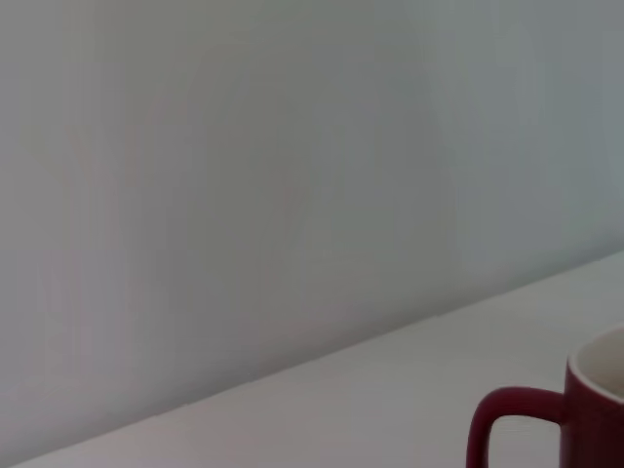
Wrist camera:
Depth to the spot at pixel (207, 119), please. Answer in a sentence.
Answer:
I'd estimate 44.8 cm.
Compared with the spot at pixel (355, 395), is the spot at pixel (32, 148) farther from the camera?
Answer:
No
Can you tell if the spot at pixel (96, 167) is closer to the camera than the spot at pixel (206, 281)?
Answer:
Yes
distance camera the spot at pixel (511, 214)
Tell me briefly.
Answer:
Close to 65.3 cm.
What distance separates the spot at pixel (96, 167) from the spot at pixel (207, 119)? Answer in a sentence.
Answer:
They're about 8.7 cm apart.
